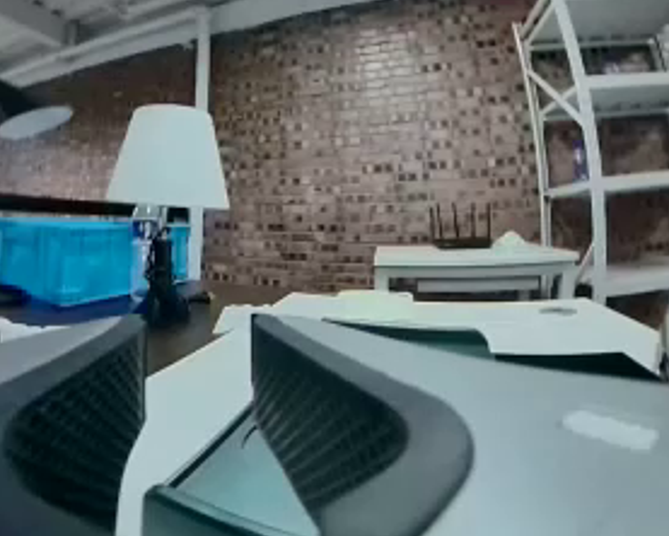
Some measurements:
Of the two, the point at 392,218 and the lamp at 170,162, which is closest to the camera?
Answer:
the lamp at 170,162
Where along the depth axis is the point at 201,129, counting from the camera? (in cm)
Answer:
about 55 centimetres
The point at 252,66 closer than 100 centimetres to the lens? Yes or no?
Answer:
no
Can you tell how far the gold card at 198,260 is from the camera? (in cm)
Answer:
not in view
